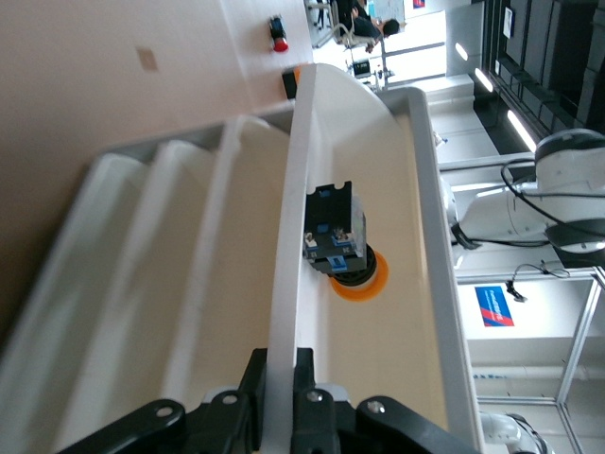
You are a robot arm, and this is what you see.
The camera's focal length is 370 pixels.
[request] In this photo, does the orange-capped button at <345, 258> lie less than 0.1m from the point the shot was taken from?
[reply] No
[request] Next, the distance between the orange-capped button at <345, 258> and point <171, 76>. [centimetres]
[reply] It's about 39.0cm.
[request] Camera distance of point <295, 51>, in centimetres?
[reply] It's roughly 108.5cm from the lens.
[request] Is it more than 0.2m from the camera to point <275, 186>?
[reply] Yes
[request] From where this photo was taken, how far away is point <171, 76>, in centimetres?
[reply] Around 45.8cm.
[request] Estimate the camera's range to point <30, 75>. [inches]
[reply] 11.0in.
